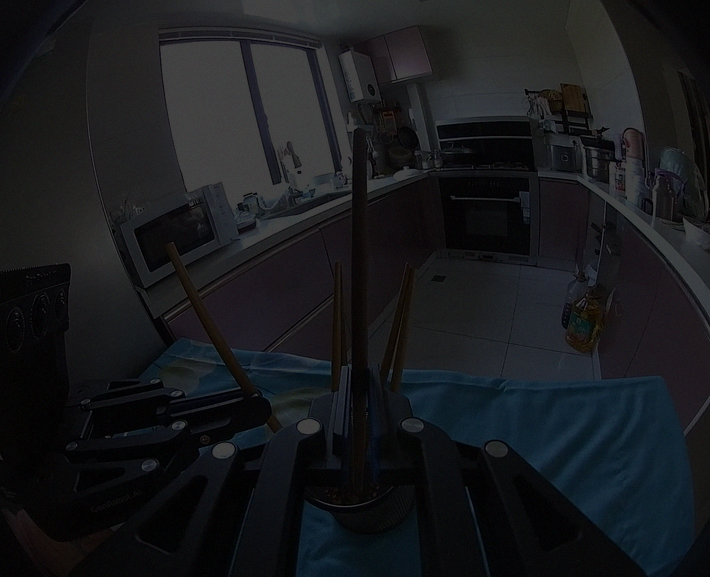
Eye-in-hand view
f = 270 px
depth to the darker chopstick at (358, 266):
0.108 metres
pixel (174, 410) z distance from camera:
0.110 metres
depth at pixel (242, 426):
0.120 metres
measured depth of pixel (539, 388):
0.268 metres
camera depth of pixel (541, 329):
1.334 metres
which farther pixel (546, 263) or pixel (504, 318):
Pixel (546, 263)
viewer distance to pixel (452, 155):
1.984 metres
